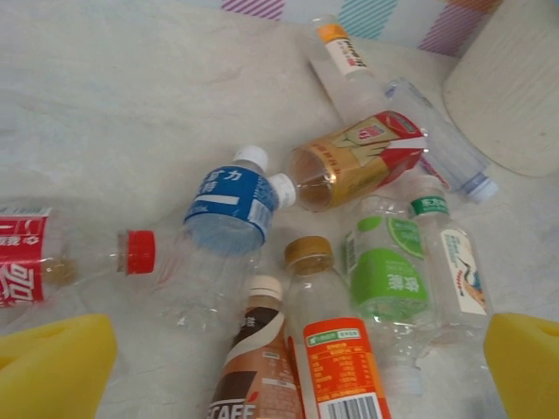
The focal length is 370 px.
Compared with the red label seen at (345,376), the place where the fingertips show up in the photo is higher.
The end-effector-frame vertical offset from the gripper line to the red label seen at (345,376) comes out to 5.1 in down.
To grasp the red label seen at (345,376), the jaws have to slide right.
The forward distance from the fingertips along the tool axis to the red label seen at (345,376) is 3.5 in.
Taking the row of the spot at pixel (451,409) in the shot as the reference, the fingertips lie above it.
